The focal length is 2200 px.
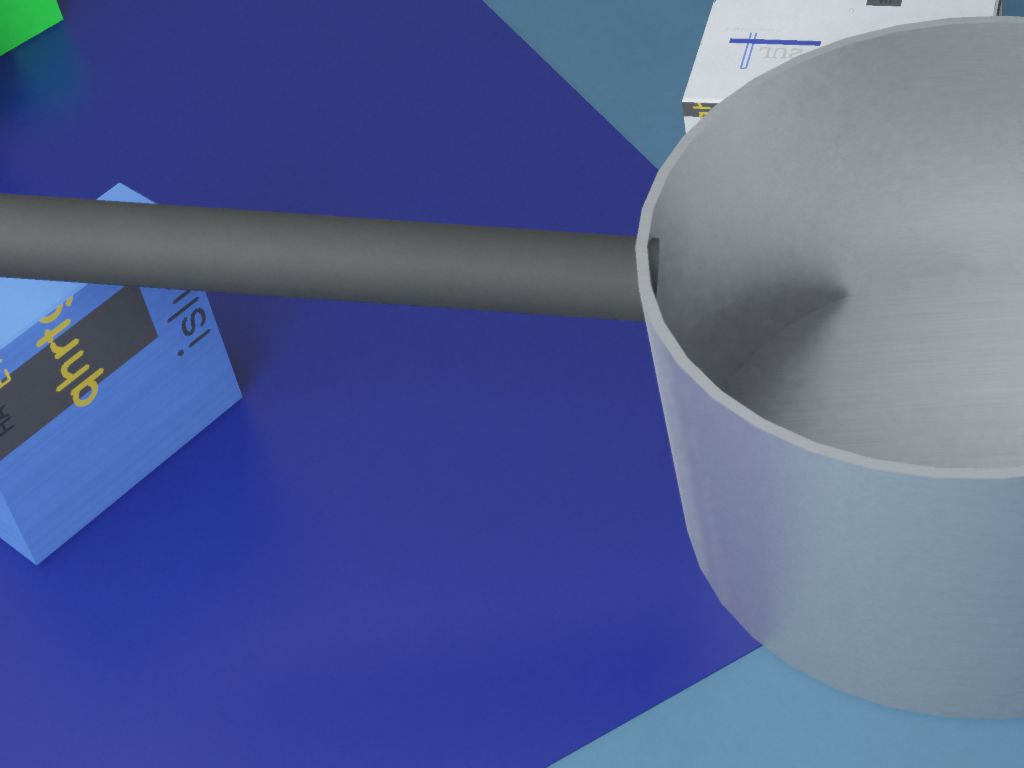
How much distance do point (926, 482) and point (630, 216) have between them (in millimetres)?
239

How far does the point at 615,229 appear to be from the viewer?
0.713 meters

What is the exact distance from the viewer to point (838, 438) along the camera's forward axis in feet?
2.064

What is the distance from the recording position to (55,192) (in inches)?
30.43

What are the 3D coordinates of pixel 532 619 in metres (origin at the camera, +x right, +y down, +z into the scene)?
(0.006, 0.065, 0.606)

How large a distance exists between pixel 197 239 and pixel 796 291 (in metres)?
0.190

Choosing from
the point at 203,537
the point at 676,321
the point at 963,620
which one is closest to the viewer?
the point at 963,620

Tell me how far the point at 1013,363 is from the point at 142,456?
0.259 m

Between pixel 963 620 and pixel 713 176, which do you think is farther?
pixel 713 176

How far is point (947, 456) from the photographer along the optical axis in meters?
0.618

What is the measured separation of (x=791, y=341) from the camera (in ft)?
2.162

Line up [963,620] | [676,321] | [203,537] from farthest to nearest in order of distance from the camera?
[203,537], [676,321], [963,620]

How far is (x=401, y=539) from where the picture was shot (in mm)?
634

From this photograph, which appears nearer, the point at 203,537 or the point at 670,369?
the point at 670,369

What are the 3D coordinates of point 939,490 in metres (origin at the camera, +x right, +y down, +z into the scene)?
(0.096, 0.024, 0.497)

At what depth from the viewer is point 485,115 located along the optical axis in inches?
30.11

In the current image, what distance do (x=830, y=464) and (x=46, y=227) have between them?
210 millimetres

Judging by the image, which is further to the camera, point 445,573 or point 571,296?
point 445,573

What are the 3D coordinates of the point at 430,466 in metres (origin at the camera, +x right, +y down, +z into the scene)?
(-0.024, 0.024, 0.652)

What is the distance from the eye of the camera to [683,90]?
0.758m

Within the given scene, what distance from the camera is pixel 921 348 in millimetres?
648

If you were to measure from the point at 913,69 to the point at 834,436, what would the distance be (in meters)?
0.106

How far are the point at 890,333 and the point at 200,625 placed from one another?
0.219 m
